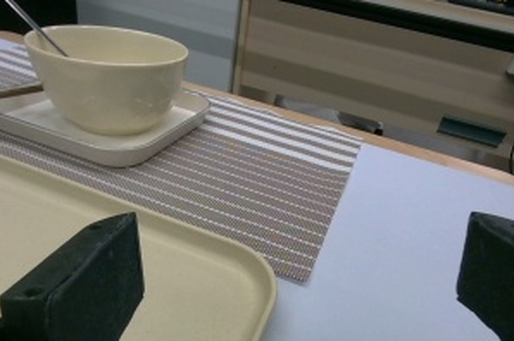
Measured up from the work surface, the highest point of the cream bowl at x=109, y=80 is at 2.7 inches.
